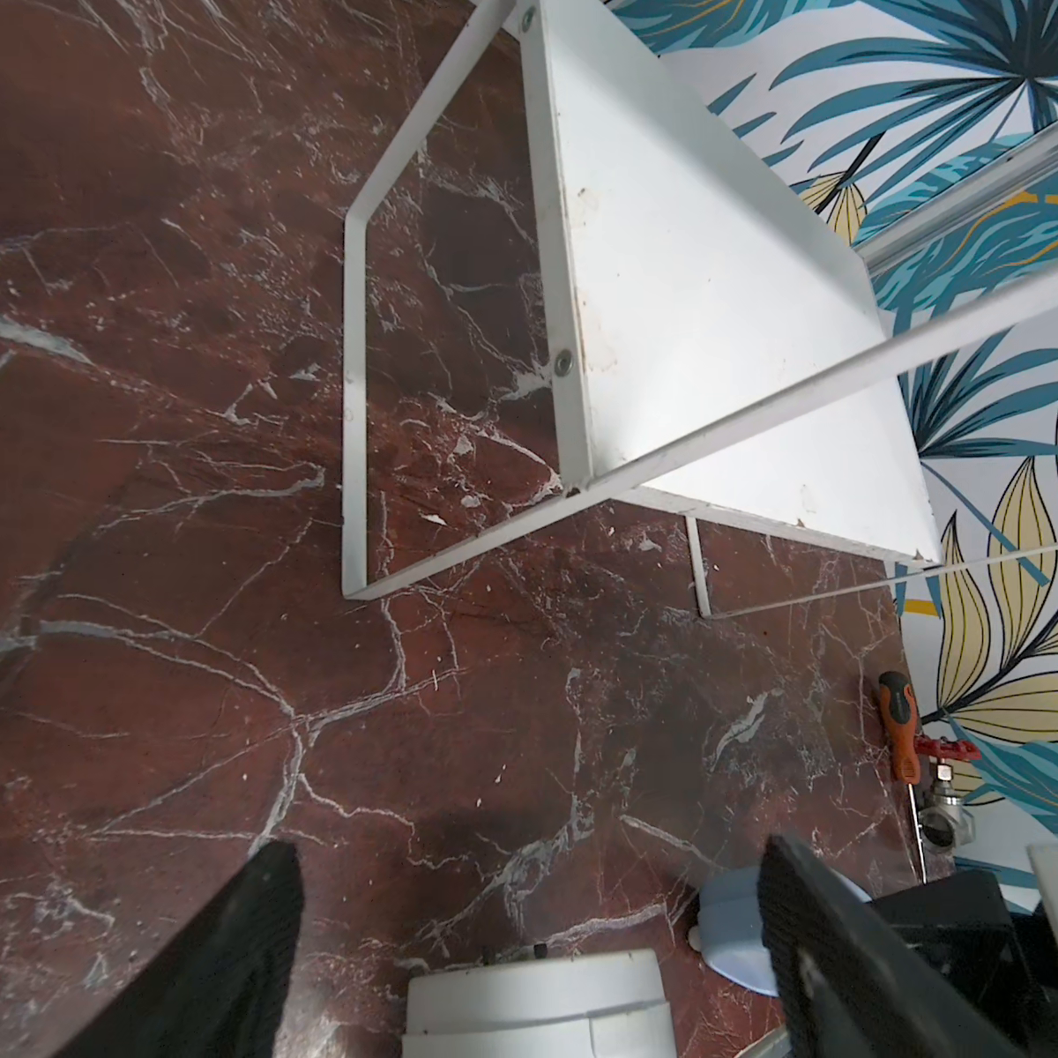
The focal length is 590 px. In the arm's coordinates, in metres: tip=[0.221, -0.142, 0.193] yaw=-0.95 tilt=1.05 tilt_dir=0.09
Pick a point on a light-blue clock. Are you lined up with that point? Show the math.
Light-blue clock: at (727, 925)
Where the gripper would land, going straight down: (207, 813)
Offset right in the picture: about 0.274 m
Offset up in the picture: about -0.062 m
Picture right, in the arm's axes = (cos(yaw), sin(yaw)) = (cos(-0.95), sin(-0.95)) = (0.582, -0.813)
Picture up, in the arm's axes = (-sin(yaw), cos(yaw)) = (0.813, 0.582)
Move = offset right * picture right + offset up * picture up = 0.274 * (0.582, -0.813) + (-0.062) * (0.813, 0.582) = (0.109, -0.259) m
New position = tip + move = (0.221, -0.142) + (0.109, -0.259) = (0.330, -0.401) m
Distance to move = sqrt(0.109^2 + (-0.259)^2) = 0.281 m
Lined up (within 0.02 m)? 0.281 >= 0.02, so no
